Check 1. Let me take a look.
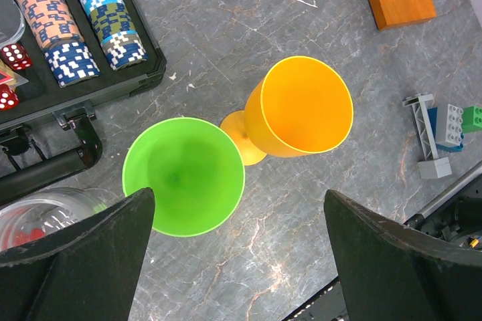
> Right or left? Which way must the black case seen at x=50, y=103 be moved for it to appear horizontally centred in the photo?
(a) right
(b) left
(a) right
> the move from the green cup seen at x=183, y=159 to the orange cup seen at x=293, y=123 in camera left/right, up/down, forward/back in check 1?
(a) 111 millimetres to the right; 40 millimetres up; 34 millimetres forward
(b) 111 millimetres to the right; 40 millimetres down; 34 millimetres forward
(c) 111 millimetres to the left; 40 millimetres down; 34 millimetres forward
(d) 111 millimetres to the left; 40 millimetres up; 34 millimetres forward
(a) 111 millimetres to the right; 40 millimetres up; 34 millimetres forward
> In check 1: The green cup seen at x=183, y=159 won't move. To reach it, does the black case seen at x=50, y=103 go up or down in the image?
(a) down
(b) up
(a) down
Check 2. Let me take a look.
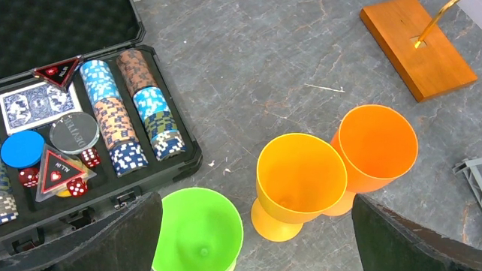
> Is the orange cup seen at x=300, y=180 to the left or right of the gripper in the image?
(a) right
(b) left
(a) right
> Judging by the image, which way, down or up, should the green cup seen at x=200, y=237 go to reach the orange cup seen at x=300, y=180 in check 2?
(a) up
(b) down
(a) up
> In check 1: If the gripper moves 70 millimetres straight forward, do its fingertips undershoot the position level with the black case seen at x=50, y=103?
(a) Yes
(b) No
(a) Yes
